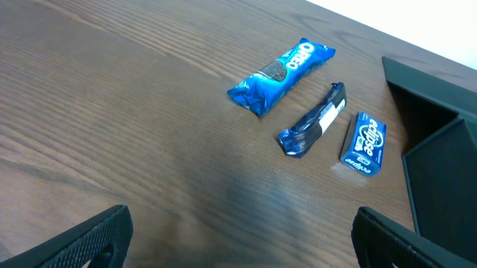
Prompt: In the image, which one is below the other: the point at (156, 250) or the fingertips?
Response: the point at (156, 250)

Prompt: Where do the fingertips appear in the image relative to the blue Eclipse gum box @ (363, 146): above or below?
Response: below

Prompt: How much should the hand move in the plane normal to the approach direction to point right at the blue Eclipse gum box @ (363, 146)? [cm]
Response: right: 13.7 centimeters, down: 5.8 centimeters

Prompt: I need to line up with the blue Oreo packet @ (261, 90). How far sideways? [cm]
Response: right: 2.3 centimeters

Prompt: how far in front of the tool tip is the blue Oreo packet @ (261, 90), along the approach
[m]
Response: 0.183 meters

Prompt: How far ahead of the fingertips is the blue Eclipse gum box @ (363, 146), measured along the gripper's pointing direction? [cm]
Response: 16.4 centimeters

